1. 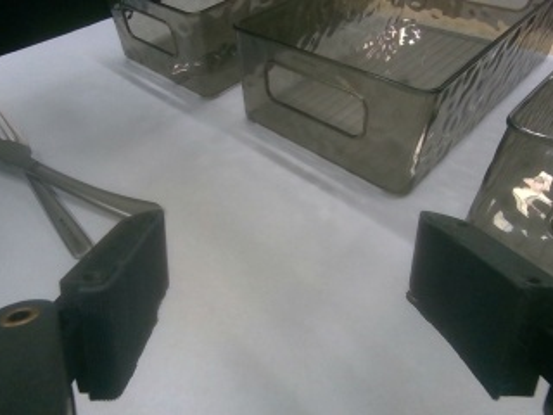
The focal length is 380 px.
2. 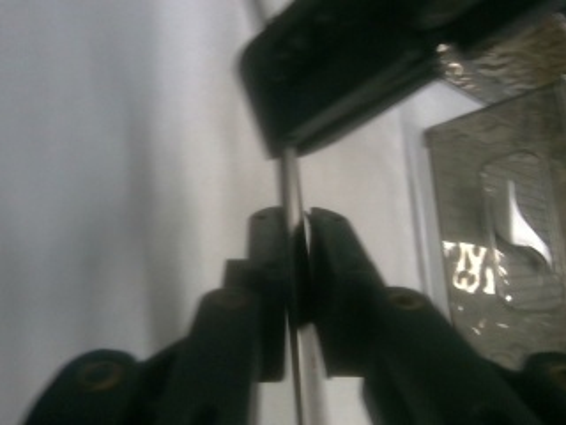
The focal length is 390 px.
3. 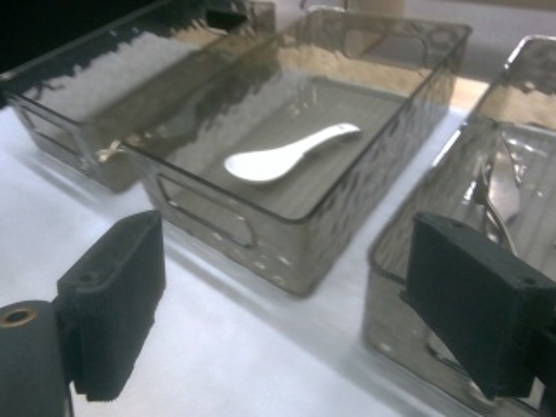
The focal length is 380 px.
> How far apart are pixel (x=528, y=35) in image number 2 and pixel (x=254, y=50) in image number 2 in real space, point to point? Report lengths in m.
0.231
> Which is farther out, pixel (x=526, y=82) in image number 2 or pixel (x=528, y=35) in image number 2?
pixel (x=526, y=82) in image number 2
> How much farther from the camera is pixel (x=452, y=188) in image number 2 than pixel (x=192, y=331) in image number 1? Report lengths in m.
0.048
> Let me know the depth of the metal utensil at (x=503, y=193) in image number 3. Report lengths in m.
0.290
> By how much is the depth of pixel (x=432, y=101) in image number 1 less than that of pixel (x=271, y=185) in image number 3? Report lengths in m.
0.122
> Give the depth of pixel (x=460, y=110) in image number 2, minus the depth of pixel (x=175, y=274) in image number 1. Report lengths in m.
0.089
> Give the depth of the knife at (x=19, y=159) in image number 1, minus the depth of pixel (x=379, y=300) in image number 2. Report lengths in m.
0.215
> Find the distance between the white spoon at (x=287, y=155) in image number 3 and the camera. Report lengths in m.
0.320
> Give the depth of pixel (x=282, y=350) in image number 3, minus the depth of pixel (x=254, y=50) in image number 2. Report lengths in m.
0.140
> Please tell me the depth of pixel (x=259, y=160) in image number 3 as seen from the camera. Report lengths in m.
0.315
